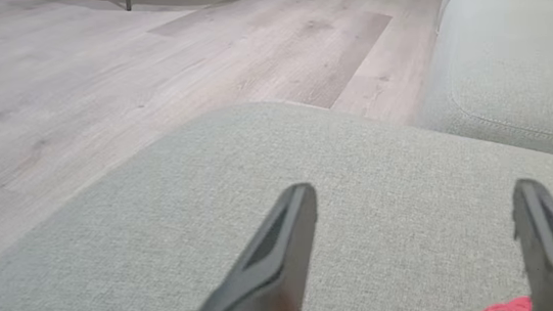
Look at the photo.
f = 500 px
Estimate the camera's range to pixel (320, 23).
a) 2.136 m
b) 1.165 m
a
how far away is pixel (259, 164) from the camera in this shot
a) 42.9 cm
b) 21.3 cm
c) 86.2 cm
a
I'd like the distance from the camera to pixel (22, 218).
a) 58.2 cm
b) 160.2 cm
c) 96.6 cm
c
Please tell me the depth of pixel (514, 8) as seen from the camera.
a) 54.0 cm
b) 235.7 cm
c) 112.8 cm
c
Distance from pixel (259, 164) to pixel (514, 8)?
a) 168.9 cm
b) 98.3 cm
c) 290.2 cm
b
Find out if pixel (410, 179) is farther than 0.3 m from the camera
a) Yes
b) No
a
